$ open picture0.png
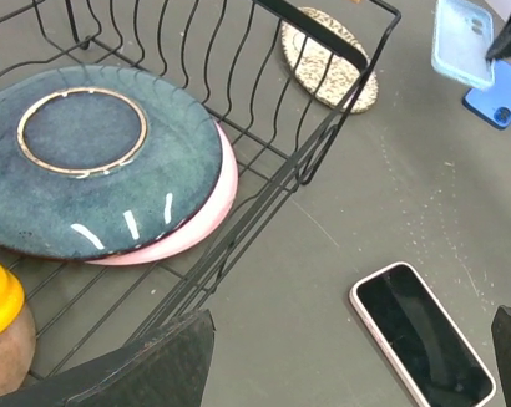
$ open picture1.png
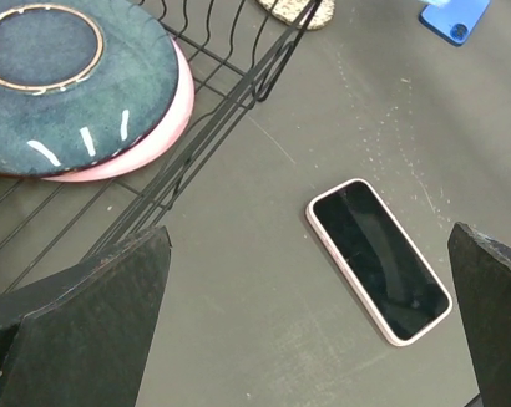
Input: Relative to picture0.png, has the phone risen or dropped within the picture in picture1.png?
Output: Risen
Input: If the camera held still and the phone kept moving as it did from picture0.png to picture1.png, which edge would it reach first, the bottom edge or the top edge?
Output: The top edge
